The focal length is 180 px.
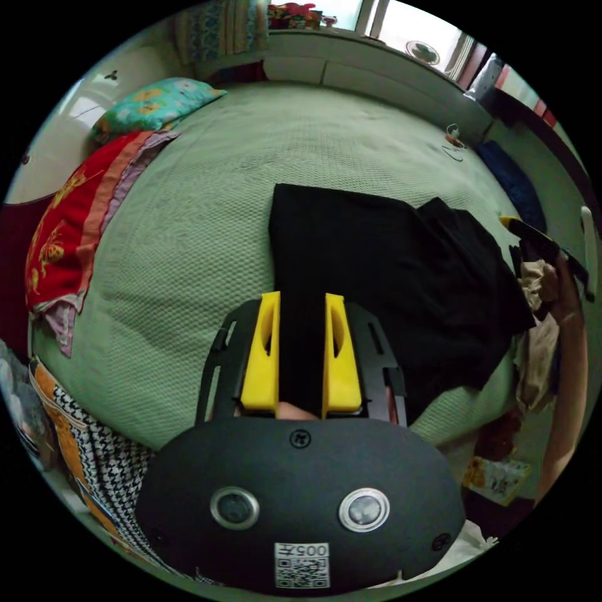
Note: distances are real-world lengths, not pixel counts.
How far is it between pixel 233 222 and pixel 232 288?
0.424 feet

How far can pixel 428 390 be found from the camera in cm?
25.6

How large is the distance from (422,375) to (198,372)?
1.276ft

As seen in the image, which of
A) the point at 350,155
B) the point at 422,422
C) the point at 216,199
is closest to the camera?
the point at 422,422

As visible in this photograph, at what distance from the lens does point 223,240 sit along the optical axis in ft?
0.93

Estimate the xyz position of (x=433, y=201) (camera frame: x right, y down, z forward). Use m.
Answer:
(0.347, -0.280, 0.347)

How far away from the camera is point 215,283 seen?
0.874 feet

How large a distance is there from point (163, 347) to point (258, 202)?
1.063 feet

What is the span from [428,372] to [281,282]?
30.9 centimetres

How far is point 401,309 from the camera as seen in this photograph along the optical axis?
0.922 ft

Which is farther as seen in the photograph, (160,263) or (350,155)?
(350,155)

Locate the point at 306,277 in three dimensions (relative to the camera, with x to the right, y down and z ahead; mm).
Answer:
(4, -48, 291)

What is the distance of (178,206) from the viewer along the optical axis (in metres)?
0.30

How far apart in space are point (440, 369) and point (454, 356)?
45mm

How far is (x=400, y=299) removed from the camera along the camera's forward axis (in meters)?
0.28

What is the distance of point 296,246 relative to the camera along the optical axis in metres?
0.28

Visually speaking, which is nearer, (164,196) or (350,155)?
(164,196)

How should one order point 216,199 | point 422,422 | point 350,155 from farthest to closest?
point 350,155 → point 216,199 → point 422,422

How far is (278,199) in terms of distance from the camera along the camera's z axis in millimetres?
301

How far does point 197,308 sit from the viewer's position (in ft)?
0.85

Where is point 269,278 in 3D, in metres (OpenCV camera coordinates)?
(-0.054, -0.045, 0.278)

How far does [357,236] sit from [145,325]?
1.420 ft

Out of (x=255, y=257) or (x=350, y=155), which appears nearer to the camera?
(x=255, y=257)
